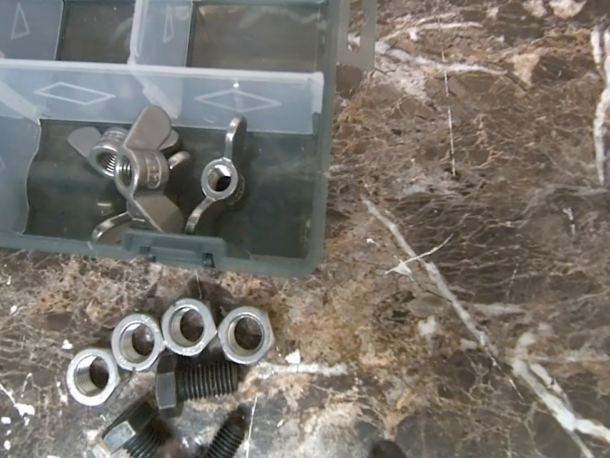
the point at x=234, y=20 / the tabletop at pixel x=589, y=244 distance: 0.196 m
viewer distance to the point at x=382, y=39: 0.213 m
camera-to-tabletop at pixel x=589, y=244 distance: 0.195 m
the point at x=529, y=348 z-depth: 0.190 m
